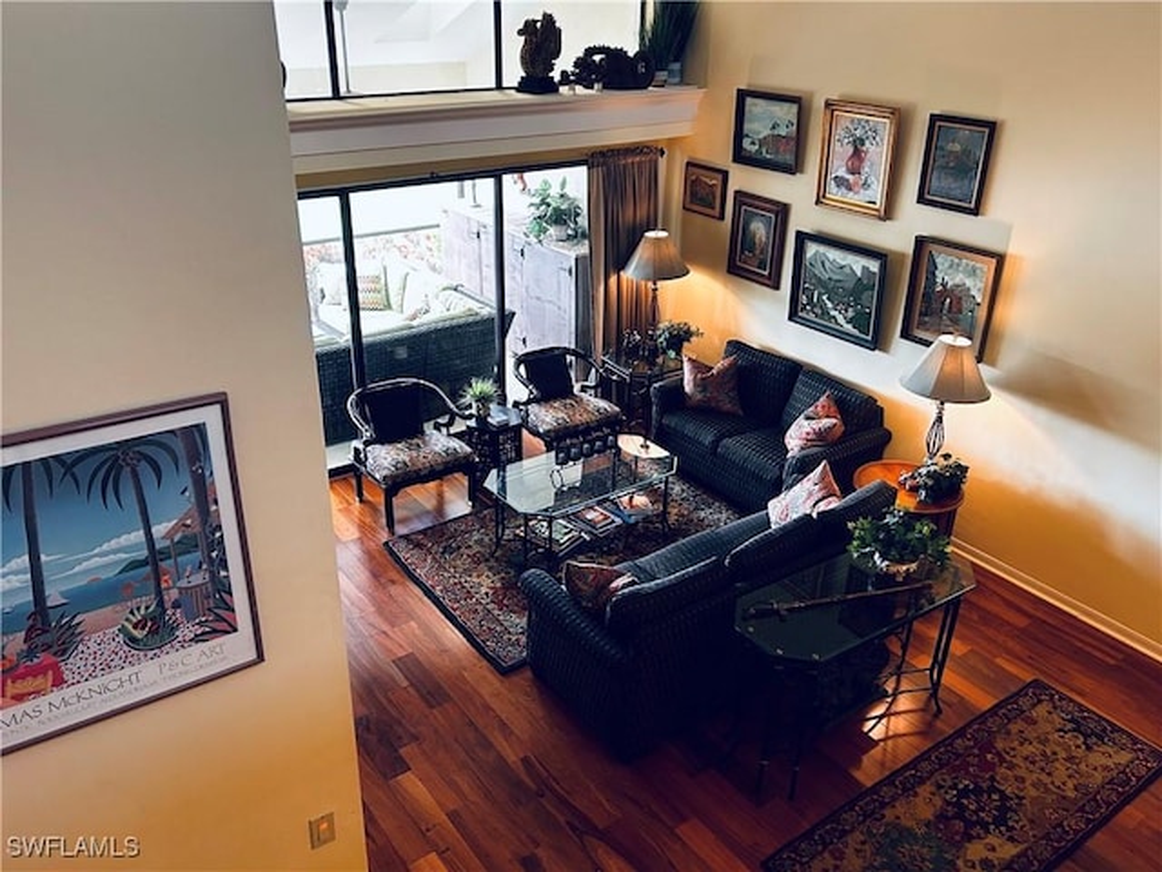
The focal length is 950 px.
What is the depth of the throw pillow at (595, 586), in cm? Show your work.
Endpoints: (563, 572), (636, 582)
True size: about 36.3 cm
Size in pixels = sqrt((636 - 563)^2 + (582 - 572)^2) = 74 px
Distance = focal length * true size / size in pixels = 950 * 36.3 / 74 = 466.0 cm
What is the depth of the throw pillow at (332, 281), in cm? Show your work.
Endpoints: (330, 262), (330, 305)
True size: about 30.2 cm
Size in pixels = 305 - 262 = 43 px
Distance = focal length * true size / size in pixels = 950 * 30.2 / 43 = 667.2 cm
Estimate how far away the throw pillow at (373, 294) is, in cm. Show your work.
Endpoints: (373, 273), (373, 311)
True size: about 27.3 cm
Size in pixels = 311 - 273 = 38 px
Distance = focal length * true size / size in pixels = 950 * 27.3 / 38 = 682.5 cm
